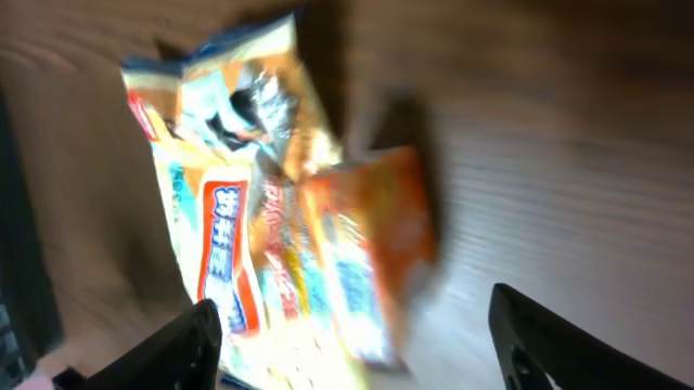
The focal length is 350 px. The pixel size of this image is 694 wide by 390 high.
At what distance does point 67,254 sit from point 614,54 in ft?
1.490

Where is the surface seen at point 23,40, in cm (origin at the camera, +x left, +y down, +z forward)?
(25.7, -12.3, 28.0)

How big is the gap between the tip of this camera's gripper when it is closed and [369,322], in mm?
33

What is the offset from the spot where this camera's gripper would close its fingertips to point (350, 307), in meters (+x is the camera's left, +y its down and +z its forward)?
(-0.003, 0.006, 0.032)

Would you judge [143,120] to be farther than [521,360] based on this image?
Yes

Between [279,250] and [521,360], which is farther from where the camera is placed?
[279,250]

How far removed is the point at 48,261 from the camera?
0.384m

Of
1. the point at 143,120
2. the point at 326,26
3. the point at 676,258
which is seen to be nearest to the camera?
the point at 676,258

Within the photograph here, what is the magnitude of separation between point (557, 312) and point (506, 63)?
9.2cm

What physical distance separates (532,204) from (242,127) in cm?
12.4

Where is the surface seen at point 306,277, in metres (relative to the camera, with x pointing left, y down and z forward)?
(0.019, 0.042, 0.175)

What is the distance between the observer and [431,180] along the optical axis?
15.7cm

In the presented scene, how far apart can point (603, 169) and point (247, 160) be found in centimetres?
14.4

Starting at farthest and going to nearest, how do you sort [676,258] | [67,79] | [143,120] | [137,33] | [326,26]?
[67,79] > [137,33] > [143,120] > [326,26] > [676,258]

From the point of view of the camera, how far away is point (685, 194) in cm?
11.7

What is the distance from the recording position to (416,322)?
182mm

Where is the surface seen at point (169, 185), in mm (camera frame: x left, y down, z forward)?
(102, -4, 205)

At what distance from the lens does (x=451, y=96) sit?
0.470 feet

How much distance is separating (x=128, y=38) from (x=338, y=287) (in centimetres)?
21.2

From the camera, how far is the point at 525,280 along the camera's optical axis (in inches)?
5.91

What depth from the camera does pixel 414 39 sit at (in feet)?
0.471

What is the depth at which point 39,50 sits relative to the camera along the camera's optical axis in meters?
0.274

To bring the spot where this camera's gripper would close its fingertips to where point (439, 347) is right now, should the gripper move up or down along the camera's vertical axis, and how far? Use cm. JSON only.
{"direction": "down", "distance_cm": 4.4}

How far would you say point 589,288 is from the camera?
0.140m

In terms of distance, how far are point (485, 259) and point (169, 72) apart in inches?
7.17

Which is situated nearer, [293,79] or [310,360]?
[293,79]

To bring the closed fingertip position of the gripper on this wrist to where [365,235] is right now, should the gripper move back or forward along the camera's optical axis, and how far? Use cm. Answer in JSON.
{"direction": "forward", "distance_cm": 2.3}
